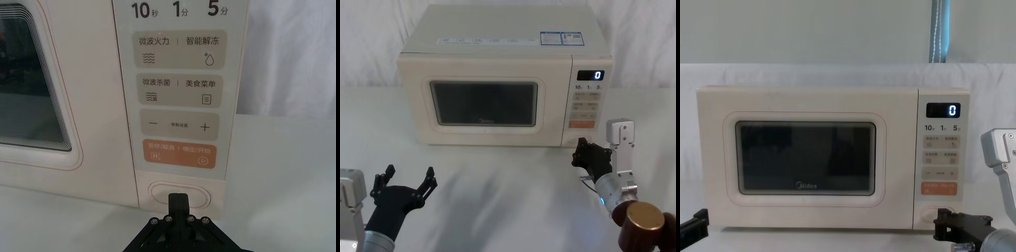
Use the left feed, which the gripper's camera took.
**How long is it, the orange key at pixel (x=179, y=153)? A rough figure will do. Tell me briefly.**
6cm or so.

**Along the viewing direction, how far away is the orange key at pixel (x=179, y=153)? A rough figure will do. Answer in a sentence.**
The orange key at pixel (x=179, y=153) sits about 17cm away.

